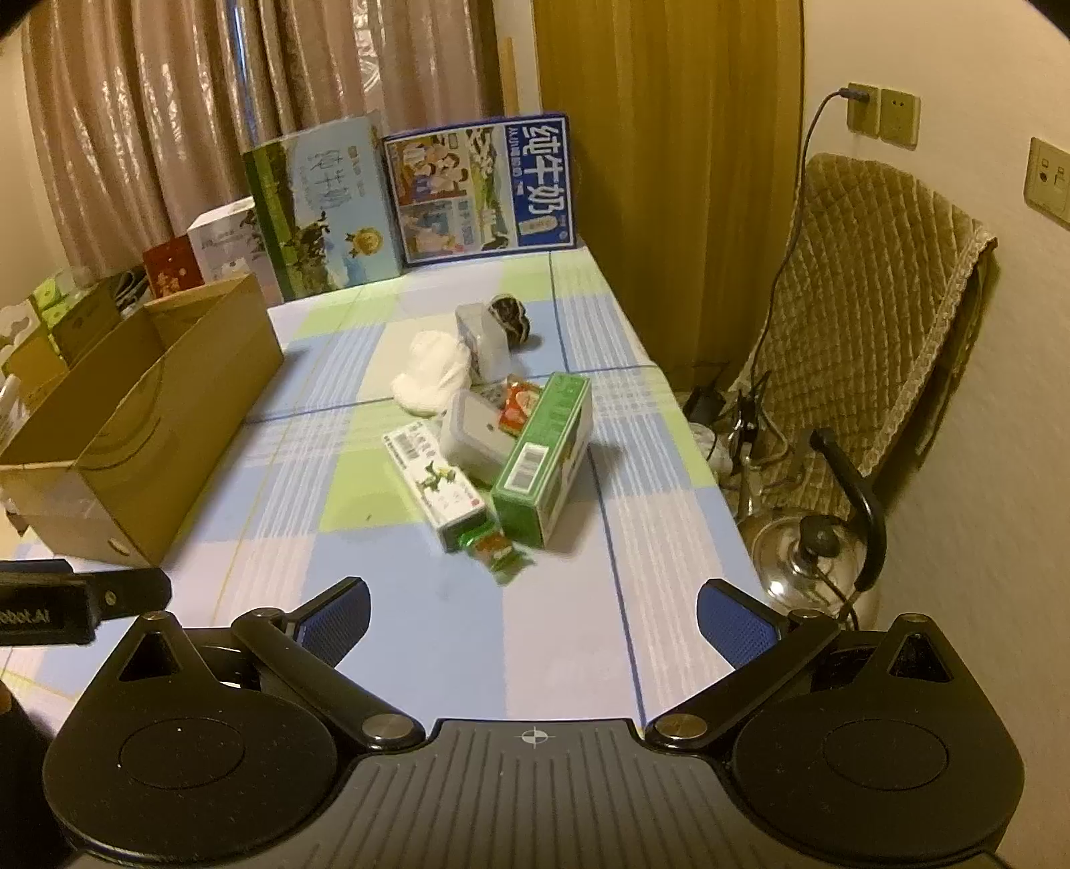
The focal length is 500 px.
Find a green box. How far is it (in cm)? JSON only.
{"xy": [529, 493], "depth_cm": 30.1}
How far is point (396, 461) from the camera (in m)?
0.381
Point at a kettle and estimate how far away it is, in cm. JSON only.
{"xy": [808, 559], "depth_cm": 45.8}
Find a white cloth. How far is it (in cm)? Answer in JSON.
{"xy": [436, 369], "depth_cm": 46.2}
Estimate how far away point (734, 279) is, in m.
0.919
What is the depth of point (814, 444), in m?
0.429
